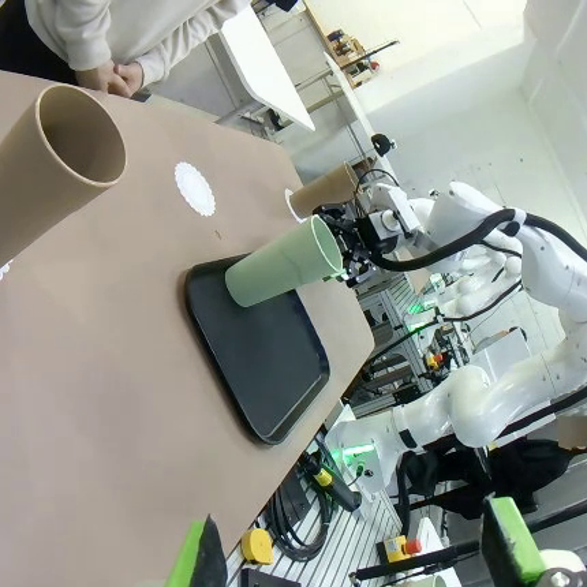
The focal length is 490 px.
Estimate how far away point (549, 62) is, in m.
3.715
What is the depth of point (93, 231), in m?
0.485
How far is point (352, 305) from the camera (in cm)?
124.4
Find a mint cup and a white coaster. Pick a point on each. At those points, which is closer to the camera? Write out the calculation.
Mint cup: pixel (303, 255), depth ~ 64.7 cm
White coaster: pixel (194, 187), depth ~ 72.7 cm
Compare the depths: 64.7 < 72.7
Closer to the camera: mint cup
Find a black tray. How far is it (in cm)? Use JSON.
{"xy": [264, 347], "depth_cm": 74.0}
